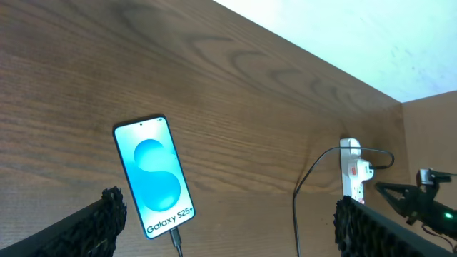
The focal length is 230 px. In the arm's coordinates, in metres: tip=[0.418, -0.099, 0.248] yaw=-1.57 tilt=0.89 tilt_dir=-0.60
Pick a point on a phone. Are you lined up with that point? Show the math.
Phone: at (146, 150)
Where the gripper would land if lowered vertically: (115, 192)
Error right in the image ≈ 0.031 m
Error up in the image ≈ 0.057 m
Image right, in the arm's axes = (cos(yaw), sin(yaw)) = (cos(-1.57), sin(-1.57)) = (0.001, -1.000)
Image up, in the arm's axes = (-sin(yaw), cos(yaw)) = (1.000, 0.001)
Move = error right · image right + error up · image up = 0.031 · (0.001, -1.000) + 0.057 · (1.000, 0.001) = (0.057, -0.031) m
New position = tip + move = (0.418, -0.099) + (0.057, -0.031) = (0.475, -0.130) m
Length of the move = √(0.057² + (-0.031)²) = 0.065 m
Lined up (within 0.02 m)? 0.065 ≥ 0.02, so no
